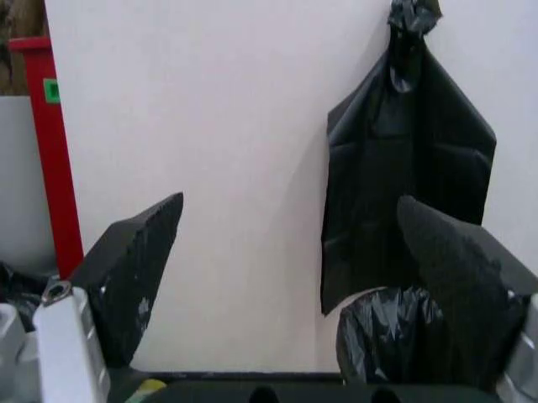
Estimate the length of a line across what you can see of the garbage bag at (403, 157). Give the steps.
Real span: about 25.7 cm
Opposite edges: (330, 154), (491, 162)
Span in pixels = sqrt((491 - 330)^2 + (162 - 154)^2) = 161 px
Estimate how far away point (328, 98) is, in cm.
48.6
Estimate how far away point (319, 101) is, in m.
0.487
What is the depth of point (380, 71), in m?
0.448
